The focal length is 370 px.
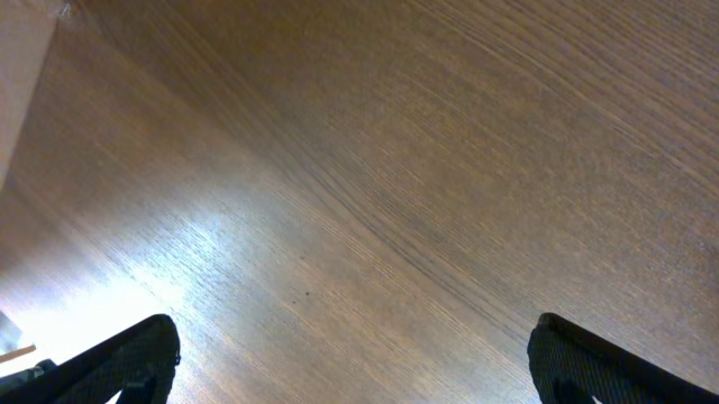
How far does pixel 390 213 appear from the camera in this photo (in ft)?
0.980

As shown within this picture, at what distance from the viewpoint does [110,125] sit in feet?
1.208

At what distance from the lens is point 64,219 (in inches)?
15.95

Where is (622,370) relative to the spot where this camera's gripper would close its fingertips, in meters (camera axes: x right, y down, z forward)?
(0.047, -0.004, -0.031)

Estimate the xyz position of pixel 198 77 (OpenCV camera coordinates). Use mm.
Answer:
(-149, -115, 332)

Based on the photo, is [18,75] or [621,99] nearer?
[621,99]

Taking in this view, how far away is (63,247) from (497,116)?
47.7cm

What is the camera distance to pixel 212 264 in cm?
35.6

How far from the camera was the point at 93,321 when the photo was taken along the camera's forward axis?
0.415m

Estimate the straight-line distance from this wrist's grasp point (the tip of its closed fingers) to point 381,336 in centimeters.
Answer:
23.6

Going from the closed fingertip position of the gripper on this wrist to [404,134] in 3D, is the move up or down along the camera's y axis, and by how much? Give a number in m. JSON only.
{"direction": "up", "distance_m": 0.088}

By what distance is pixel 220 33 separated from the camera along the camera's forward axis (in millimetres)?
320

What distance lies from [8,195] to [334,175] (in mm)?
411

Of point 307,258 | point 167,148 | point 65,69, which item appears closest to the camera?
point 307,258

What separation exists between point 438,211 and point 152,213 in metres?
0.285

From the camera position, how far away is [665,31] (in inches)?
9.12

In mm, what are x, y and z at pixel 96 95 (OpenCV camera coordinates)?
(-270, -110, 368)

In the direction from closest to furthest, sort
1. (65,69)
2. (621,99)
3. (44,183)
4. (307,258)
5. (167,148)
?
(621,99) → (307,258) → (167,148) → (65,69) → (44,183)

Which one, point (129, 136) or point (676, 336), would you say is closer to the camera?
point (676, 336)

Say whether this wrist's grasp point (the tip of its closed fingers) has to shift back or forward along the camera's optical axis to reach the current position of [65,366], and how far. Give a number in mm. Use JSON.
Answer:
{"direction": "back", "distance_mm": 30}

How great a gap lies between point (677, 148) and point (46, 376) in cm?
32.4

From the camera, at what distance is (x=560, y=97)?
0.830ft

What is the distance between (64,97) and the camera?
38.0cm

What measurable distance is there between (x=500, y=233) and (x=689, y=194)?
0.122 m

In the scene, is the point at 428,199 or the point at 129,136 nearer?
the point at 428,199

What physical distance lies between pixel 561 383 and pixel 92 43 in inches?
18.31

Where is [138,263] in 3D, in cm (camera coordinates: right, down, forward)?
(-23.5, 6.3, 38.3)
